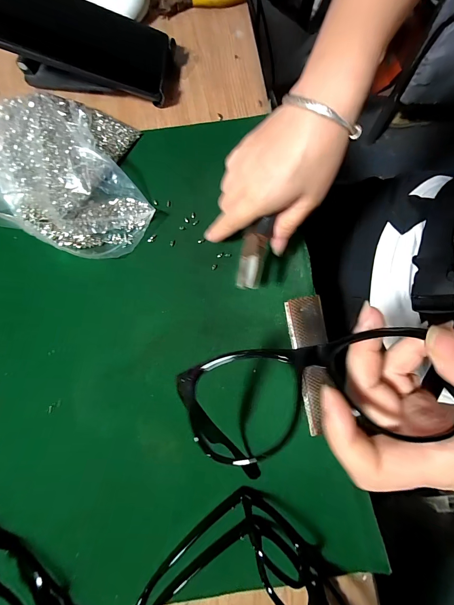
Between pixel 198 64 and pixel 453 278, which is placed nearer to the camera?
pixel 453 278

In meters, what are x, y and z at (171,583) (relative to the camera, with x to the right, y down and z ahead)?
(-0.044, 0.218, 0.251)

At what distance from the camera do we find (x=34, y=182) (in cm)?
27.1

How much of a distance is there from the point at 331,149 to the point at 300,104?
0.036 m

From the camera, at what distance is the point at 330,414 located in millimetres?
139

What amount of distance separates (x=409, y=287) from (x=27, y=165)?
0.387 metres

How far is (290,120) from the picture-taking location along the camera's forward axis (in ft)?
0.629

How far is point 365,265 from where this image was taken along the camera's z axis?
34.0cm

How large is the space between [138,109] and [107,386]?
28.8 cm

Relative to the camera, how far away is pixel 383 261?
324 mm

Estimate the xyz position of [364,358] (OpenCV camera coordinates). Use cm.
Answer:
(7.1, 2.8, 15.7)

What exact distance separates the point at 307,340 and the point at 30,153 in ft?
1.019

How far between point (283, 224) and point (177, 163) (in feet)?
0.466

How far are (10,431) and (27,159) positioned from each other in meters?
0.246

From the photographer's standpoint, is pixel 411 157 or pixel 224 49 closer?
pixel 224 49

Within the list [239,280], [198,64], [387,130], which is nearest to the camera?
[239,280]

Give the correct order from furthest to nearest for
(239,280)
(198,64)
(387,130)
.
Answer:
(387,130) → (198,64) → (239,280)

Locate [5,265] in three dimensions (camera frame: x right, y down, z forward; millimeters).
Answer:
(-212, -37, 281)

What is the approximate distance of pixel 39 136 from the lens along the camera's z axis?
0.864 ft

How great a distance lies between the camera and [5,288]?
280mm

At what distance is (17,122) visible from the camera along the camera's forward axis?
0.261 m

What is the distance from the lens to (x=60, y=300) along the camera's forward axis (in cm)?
28.0
